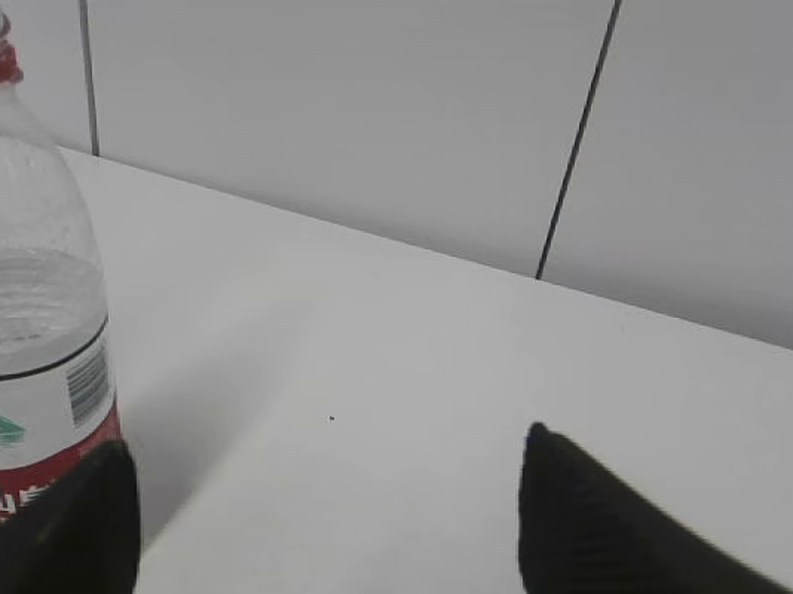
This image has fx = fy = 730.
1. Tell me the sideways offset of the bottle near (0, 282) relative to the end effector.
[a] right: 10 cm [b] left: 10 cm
[b] left: 10 cm
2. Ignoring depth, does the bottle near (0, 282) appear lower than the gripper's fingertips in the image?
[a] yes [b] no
[b] no
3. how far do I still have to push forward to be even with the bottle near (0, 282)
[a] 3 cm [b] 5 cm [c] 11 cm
[c] 11 cm
